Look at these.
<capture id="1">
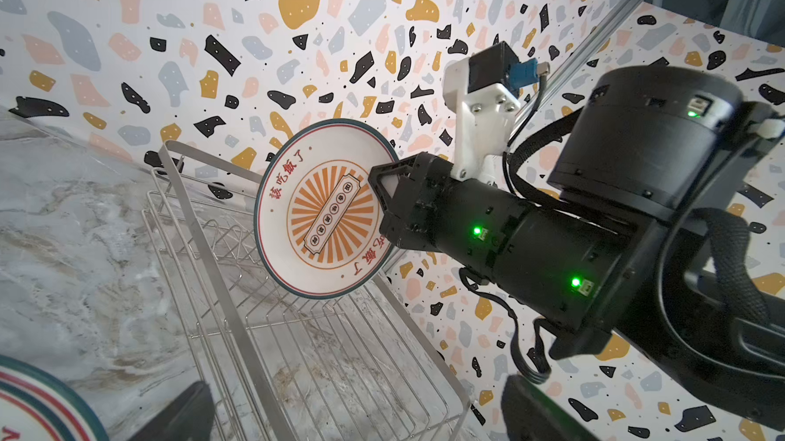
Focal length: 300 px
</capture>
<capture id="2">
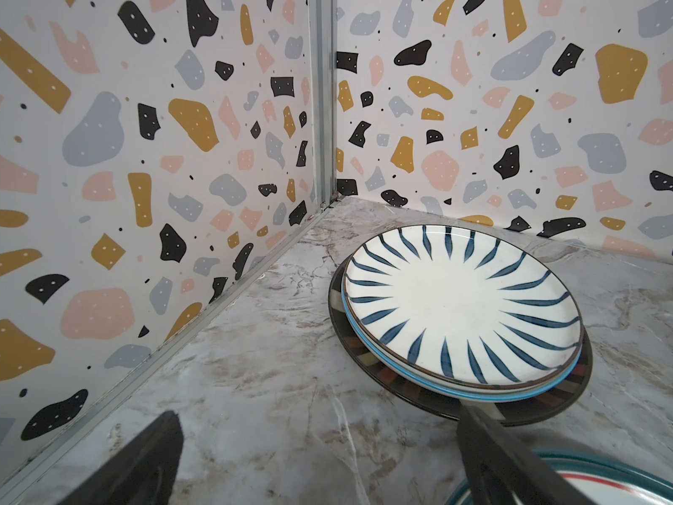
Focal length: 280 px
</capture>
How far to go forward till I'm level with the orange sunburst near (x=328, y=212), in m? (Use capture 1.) About 0.229 m.
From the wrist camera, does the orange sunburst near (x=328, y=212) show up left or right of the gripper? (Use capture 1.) Should be left.
